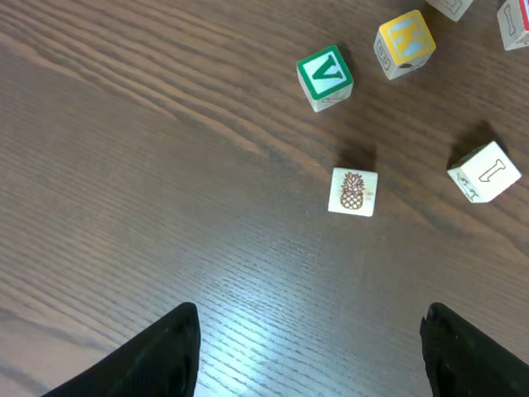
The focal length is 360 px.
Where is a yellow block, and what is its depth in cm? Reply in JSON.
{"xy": [405, 31], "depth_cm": 23.9}
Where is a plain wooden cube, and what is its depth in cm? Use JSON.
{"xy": [485, 172], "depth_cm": 23.6}
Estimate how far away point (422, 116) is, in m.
0.269
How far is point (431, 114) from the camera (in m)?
0.268
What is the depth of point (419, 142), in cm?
26.8
